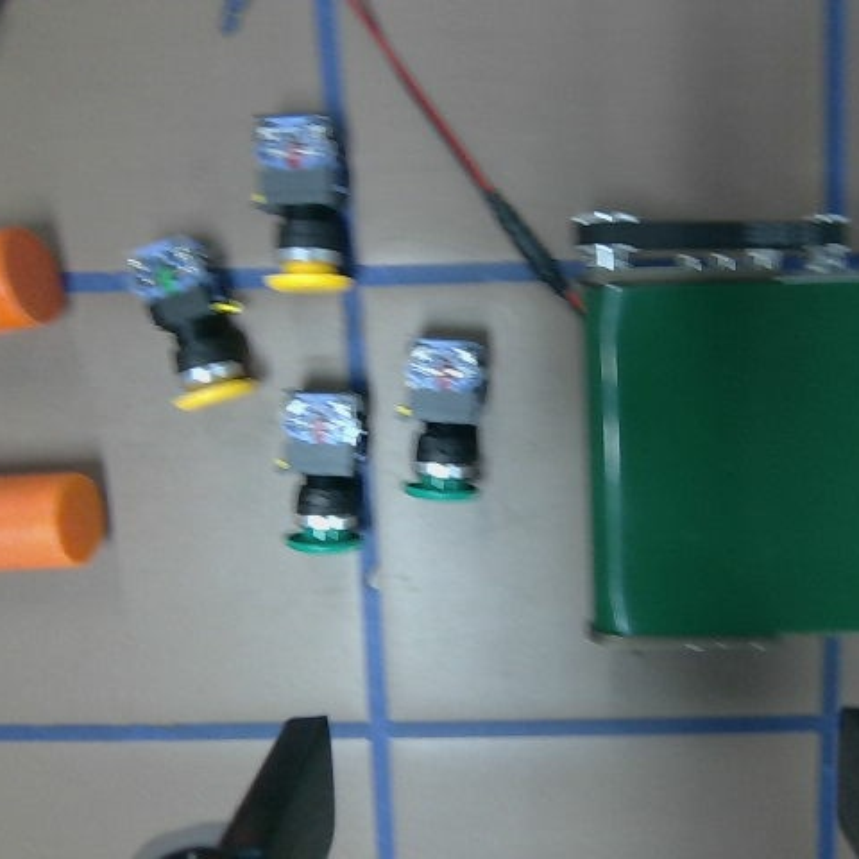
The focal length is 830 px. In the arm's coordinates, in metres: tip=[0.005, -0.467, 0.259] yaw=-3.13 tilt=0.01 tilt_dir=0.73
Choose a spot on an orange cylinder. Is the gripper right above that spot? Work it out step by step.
Orange cylinder: pixel (13, 519)
Going straight down, the gripper lands at: (543, 484)
Error right in the picture ≈ -0.248 m
Error up in the picture ≈ -0.003 m
Picture right, in the arm's axes = (cos(yaw), sin(yaw)) = (cos(-3.13), sin(-3.13)) = (-1.000, -0.012)
Picture up, in the arm's axes = (-sin(yaw), cos(yaw)) = (0.012, -1.000)
Move = error right * picture right + error up * picture up = -0.248 * (-1.000, -0.012) + (-0.003) * (0.012, -1.000) = (0.248, 0.006) m
Goal = tip + move = (0.005, -0.467) + (0.248, 0.006) = (0.253, -0.461) m
Distance to move = sqrt(0.248^2 + 0.006^2) = 0.248 m
Lined up (within 0.02 m)? 0.248 >= 0.02, so no
